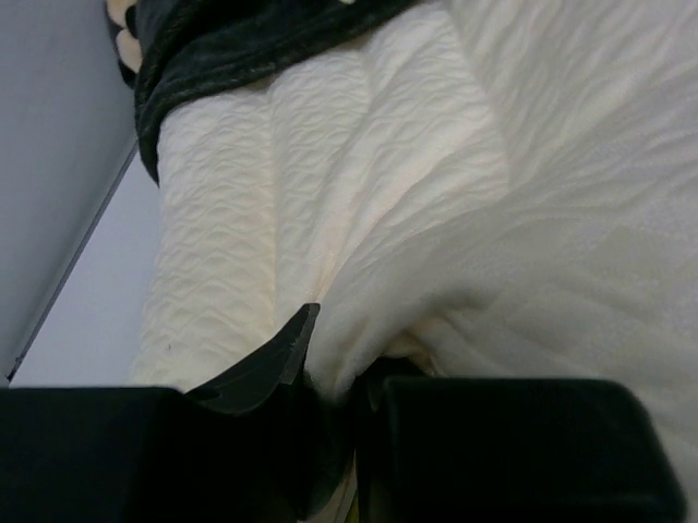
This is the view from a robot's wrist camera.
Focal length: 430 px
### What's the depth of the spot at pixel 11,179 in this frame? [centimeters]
About 43.7 cm.

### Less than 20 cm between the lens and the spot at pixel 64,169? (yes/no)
No.

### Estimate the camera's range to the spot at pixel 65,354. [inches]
About 23.2 in.

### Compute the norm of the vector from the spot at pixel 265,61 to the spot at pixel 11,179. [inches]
About 11.8 in.

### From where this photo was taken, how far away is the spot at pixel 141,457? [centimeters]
About 3.3 cm.

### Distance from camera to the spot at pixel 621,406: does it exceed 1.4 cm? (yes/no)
Yes.

